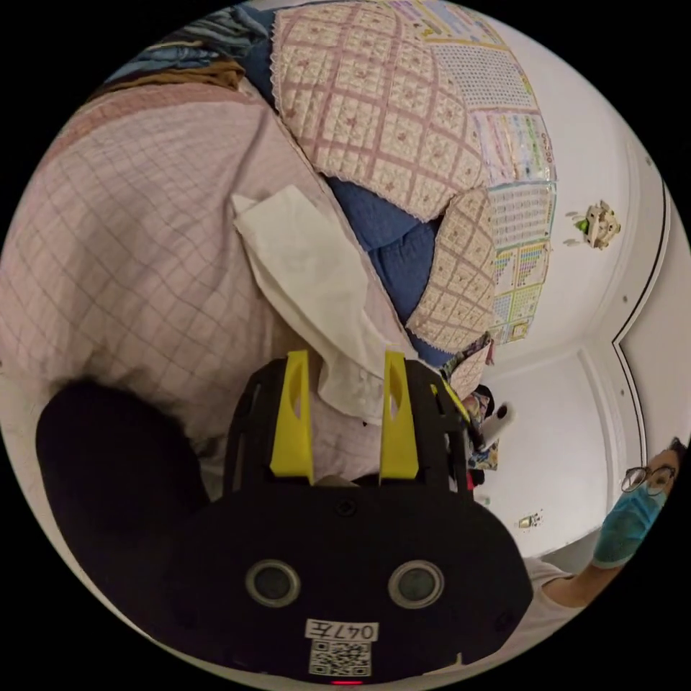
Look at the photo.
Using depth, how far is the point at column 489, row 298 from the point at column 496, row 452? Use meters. Somewhere around 1.985 m.
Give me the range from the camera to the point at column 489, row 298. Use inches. About 40.6 in.
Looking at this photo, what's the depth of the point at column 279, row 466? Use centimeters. The point at column 279, row 466 sits about 6.2 cm away.
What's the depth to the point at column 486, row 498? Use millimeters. Roughly 1829 mm from the viewpoint.
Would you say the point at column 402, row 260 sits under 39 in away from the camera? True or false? true
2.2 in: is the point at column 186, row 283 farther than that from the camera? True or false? true
